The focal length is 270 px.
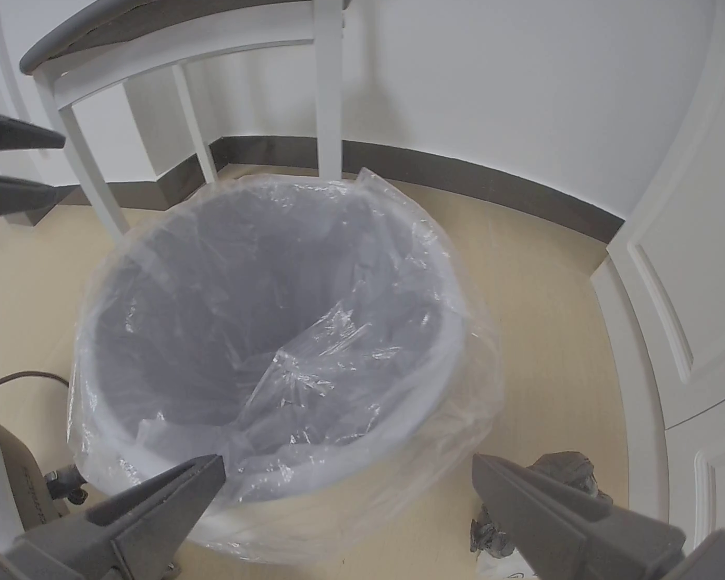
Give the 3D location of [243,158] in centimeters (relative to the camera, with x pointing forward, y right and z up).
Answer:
(77.6, -36.8, 42.7)

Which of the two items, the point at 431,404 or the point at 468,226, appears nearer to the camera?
the point at 431,404

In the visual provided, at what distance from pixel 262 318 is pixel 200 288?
2.89 inches

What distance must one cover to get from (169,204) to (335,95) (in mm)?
610

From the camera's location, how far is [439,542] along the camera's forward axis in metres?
0.222

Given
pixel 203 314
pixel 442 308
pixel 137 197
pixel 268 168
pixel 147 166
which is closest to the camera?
pixel 442 308

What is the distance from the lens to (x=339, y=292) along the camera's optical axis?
0.861 feet

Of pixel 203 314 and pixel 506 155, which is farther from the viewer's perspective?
pixel 506 155

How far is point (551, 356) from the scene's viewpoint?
402 mm

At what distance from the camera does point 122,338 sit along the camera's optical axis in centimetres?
14.0

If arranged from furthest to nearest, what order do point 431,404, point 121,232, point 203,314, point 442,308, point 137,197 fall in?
point 137,197 → point 121,232 → point 203,314 → point 442,308 → point 431,404

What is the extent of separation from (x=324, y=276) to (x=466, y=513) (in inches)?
12.58

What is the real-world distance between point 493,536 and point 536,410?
0.713 ft

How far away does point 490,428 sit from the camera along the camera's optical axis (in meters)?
0.317

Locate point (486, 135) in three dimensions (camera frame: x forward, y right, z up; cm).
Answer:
(60.5, 30.7, 38.7)

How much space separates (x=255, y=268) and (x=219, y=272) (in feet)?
0.112

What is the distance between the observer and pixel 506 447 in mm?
302

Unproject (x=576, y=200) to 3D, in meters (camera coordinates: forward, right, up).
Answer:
(0.632, 0.589, 0.263)

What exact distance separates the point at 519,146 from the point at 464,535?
2.589 feet

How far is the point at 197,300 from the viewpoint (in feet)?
0.689

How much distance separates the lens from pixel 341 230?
23.1cm

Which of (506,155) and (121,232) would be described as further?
(506,155)

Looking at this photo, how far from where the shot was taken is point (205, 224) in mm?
204
